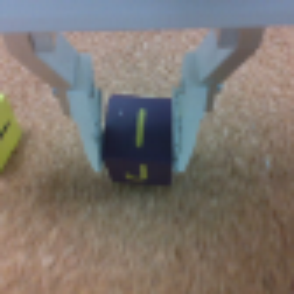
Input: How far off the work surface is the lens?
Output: 7.1 in
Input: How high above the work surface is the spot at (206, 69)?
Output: 3.4 in
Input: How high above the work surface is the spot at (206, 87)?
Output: 3.1 in
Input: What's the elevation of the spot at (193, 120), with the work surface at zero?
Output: 2.3 in
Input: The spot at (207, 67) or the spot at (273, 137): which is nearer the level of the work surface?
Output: the spot at (273, 137)
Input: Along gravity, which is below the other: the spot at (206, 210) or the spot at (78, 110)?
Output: the spot at (206, 210)
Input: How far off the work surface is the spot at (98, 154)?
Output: 1.5 in
